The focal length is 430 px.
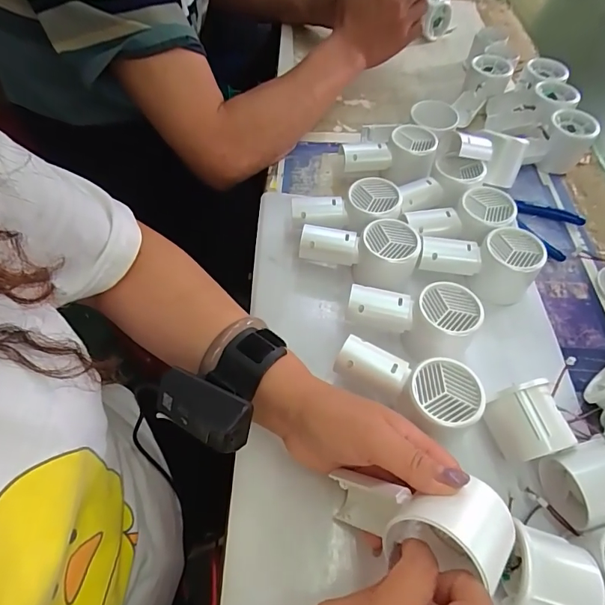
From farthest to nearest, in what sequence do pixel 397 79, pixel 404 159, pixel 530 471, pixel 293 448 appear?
pixel 397 79 > pixel 404 159 > pixel 530 471 > pixel 293 448

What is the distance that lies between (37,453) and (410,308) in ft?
0.936

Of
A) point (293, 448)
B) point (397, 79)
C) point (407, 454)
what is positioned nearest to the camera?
point (407, 454)

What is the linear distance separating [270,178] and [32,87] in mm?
337

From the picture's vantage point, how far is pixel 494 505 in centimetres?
25.4

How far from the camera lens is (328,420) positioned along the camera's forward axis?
0.879 feet

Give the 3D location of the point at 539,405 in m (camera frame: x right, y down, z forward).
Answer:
(0.173, 0.075, 0.312)

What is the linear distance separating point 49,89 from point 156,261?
36.4cm

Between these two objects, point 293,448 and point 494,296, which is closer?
point 293,448

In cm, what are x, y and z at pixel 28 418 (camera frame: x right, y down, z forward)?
(-13.5, 5.7, 20.9)

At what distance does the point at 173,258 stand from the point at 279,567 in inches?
9.63

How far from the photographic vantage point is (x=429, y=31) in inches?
29.07

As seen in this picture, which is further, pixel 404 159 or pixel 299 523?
pixel 404 159

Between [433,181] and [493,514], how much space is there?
1.107 ft

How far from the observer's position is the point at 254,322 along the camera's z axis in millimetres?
326

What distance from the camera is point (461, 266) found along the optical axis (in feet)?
1.371

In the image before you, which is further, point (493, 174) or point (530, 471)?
point (493, 174)

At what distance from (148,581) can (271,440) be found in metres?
0.150

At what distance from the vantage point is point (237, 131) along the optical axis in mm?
476

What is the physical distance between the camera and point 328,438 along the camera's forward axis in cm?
26.8

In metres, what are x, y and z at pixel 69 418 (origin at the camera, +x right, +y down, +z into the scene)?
(-0.124, 0.062, 0.227)

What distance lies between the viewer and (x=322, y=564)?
0.979ft

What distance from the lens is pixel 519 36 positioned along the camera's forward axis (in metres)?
0.770
